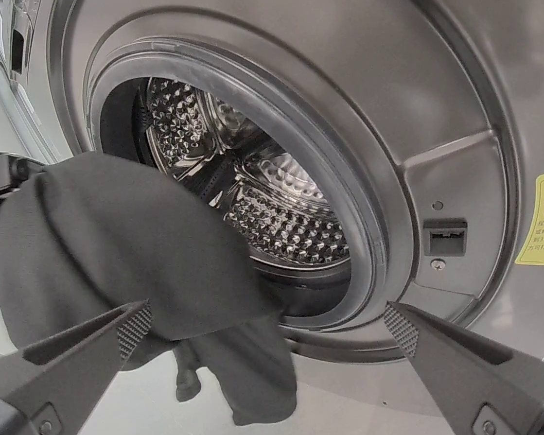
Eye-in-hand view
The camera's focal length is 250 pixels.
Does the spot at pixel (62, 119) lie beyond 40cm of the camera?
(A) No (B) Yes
A
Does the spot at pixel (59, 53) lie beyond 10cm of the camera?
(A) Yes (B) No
A
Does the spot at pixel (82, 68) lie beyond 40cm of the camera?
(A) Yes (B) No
B
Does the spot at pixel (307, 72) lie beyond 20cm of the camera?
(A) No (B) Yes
A
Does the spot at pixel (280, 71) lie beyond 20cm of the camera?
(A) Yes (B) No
B
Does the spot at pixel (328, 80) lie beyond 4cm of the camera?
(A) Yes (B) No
A
